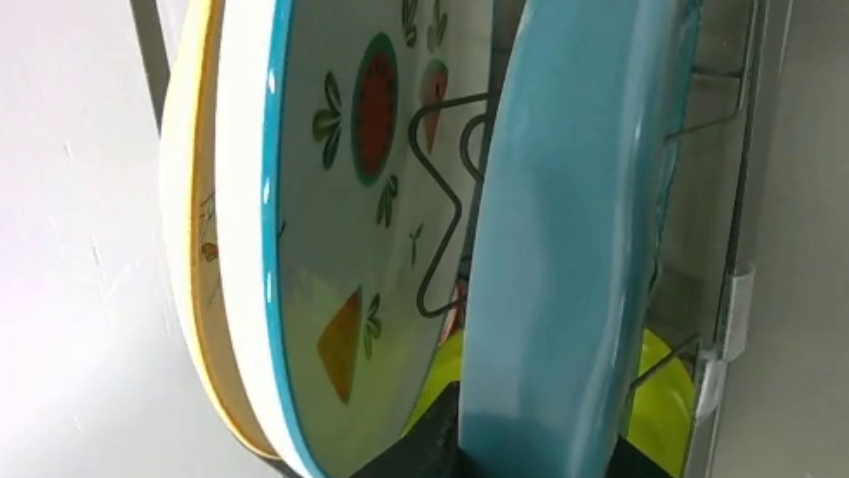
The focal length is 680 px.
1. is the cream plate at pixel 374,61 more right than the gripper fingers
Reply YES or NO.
NO.
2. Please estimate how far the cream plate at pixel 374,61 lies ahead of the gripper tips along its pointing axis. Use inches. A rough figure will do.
Approximately 3 inches.
